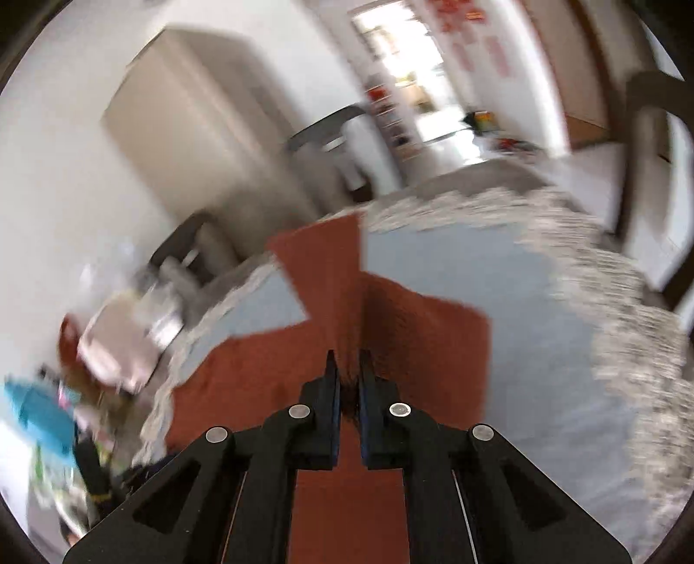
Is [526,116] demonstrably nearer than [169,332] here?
No

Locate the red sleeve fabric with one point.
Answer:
(329, 277)

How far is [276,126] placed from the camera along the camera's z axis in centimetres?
114.8

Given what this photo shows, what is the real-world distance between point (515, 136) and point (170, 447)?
3094mm

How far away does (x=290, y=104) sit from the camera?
57.33 inches

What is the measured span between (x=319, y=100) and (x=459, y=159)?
147.0 centimetres

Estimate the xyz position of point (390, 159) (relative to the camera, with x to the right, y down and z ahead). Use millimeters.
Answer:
(180, -518, 952)

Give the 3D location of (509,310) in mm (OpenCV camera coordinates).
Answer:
(142, 17, 199)

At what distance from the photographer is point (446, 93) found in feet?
8.855

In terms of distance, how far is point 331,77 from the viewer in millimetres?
1355

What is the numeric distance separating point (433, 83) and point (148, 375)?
4.405m

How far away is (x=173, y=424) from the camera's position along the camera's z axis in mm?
299

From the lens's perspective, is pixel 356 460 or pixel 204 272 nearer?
pixel 356 460

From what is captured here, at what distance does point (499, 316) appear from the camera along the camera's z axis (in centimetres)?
20.1

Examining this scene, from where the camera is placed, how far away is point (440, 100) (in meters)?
3.114

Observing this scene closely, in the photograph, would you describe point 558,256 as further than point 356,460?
Yes

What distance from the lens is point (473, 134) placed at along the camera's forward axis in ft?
8.029

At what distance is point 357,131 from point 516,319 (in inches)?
42.69
